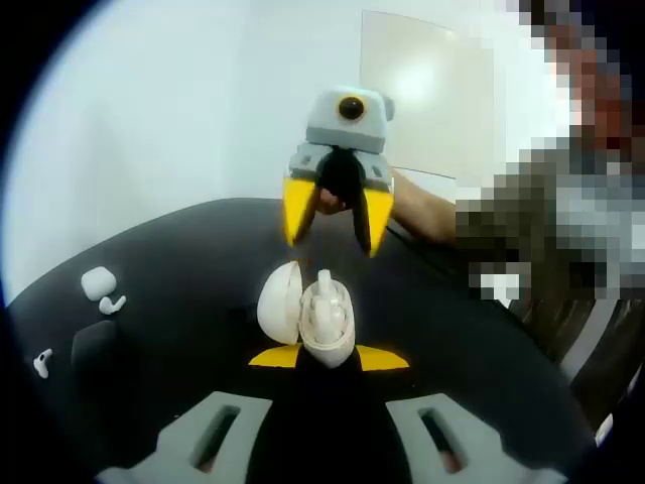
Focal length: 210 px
Query: If you measured straight from the white earphone seen at (325, 289) to the surface at (321, 234) with a ruler, what would you get?
a) 51 cm
b) 26 cm
Result: b
Query: Estimate the camera's range to the surface at (433, 228).
a) 30 cm
b) 43 cm
c) 20 cm
Result: a
Query: What's the range from the camera to the white earphone seen at (325, 289)?
a) 6 cm
b) 10 cm
Result: b
